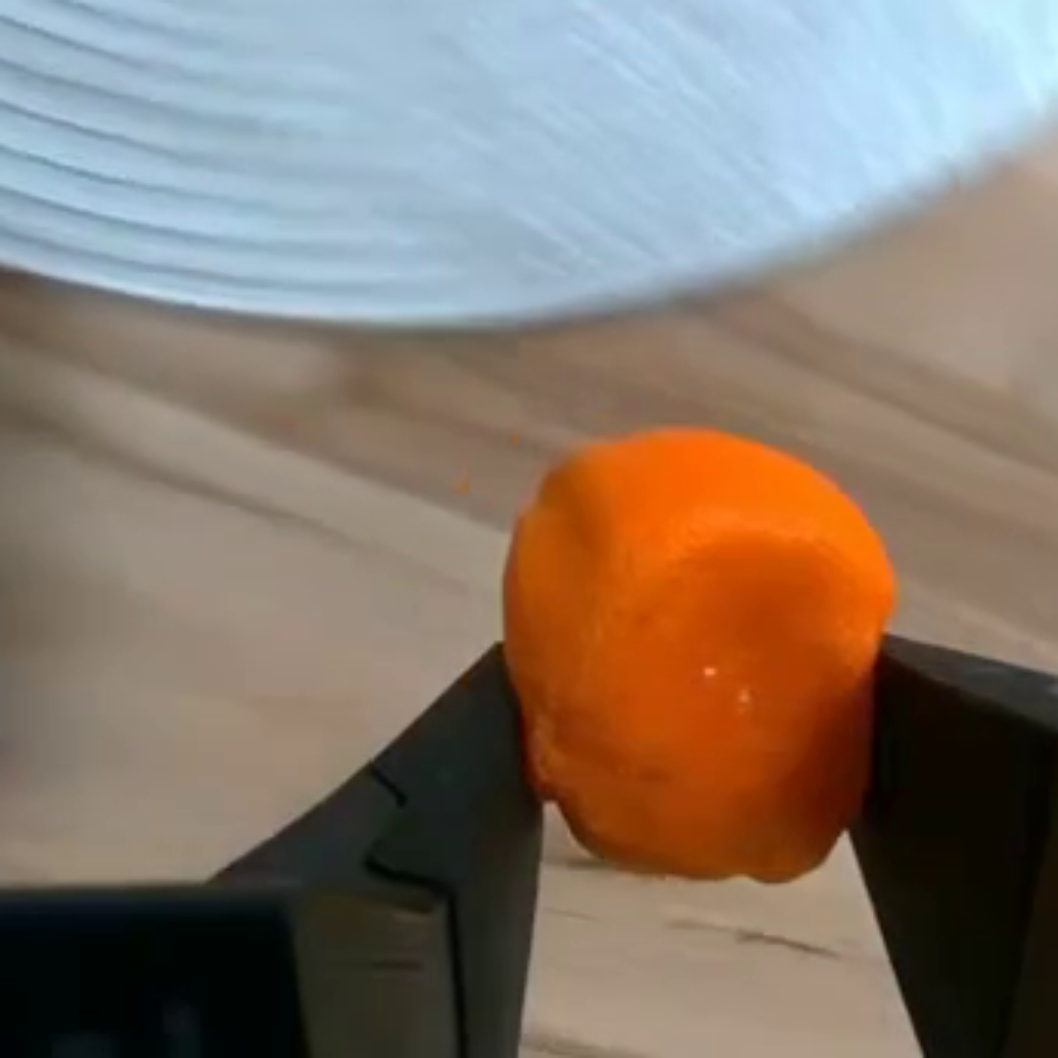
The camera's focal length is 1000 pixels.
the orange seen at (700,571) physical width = 3 centimeters
